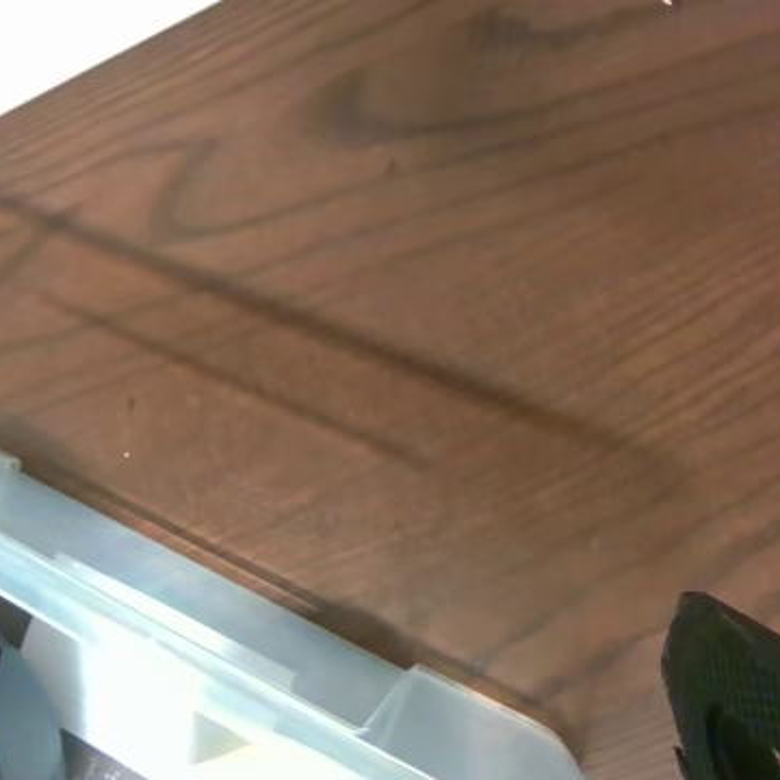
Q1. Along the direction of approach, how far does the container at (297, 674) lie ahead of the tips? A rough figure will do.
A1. 15cm

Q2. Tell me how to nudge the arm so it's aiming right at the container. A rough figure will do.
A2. 1cm to the left and 16cm down

